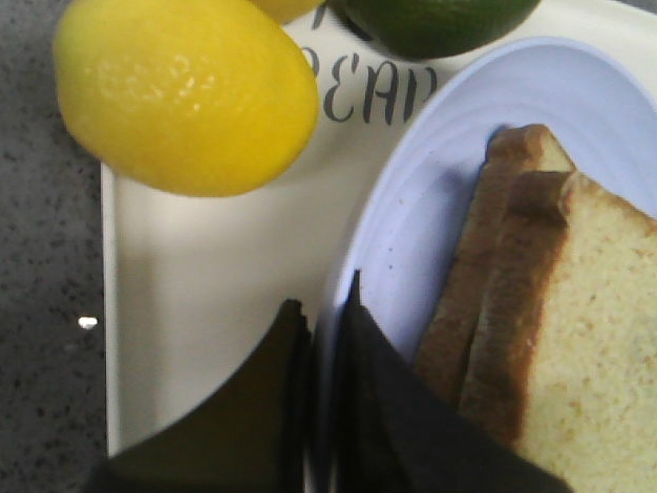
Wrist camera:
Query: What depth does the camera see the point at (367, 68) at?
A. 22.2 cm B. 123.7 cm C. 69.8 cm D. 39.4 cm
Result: A.
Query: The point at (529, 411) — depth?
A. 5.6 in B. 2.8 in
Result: A.
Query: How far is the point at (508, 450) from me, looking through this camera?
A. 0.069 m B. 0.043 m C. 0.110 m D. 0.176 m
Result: A.
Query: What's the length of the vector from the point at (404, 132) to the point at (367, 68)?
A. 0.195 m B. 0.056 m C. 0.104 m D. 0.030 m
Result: C.
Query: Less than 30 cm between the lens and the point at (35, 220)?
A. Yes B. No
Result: A.
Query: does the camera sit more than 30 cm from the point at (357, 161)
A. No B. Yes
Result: A.
